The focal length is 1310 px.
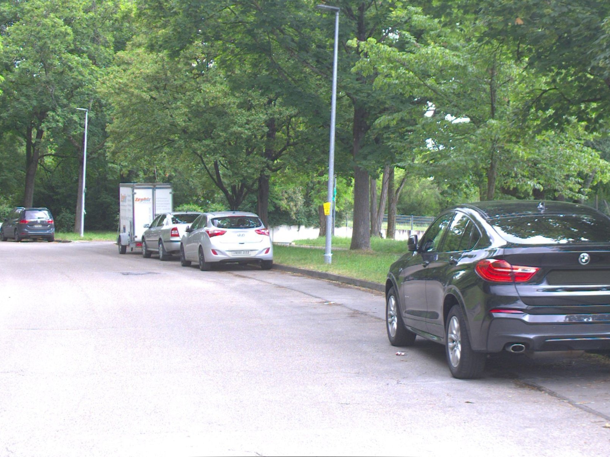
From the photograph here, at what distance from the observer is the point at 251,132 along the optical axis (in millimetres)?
41217

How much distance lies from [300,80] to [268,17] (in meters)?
3.18

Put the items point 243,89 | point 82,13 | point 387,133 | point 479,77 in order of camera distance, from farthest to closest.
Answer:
1. point 82,13
2. point 243,89
3. point 387,133
4. point 479,77

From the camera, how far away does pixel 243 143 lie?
41.5 m

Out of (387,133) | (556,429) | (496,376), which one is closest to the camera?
(556,429)

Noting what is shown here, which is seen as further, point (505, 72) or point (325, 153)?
point (325, 153)

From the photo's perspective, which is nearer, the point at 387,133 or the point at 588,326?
the point at 588,326

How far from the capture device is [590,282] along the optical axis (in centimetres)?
1137

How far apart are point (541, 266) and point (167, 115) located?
104 ft

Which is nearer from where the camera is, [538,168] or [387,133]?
[538,168]

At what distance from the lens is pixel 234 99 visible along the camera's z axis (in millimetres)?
41705

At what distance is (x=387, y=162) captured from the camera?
103 feet

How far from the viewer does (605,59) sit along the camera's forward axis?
589 inches

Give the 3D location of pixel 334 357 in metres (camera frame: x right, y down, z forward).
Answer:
(0.32, 1.37, 13.99)

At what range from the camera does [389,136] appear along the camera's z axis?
1212 inches

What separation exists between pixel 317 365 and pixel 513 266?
2795 millimetres

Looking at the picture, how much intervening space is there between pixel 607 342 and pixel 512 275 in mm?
982

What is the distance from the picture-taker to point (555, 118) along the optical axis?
851 inches

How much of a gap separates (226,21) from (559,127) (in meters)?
16.1

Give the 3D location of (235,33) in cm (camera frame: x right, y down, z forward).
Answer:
(-202, -560, 3771)

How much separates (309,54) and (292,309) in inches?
618

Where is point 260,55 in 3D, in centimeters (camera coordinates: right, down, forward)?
(-123, -475, 3600)

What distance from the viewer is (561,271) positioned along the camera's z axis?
11.4m
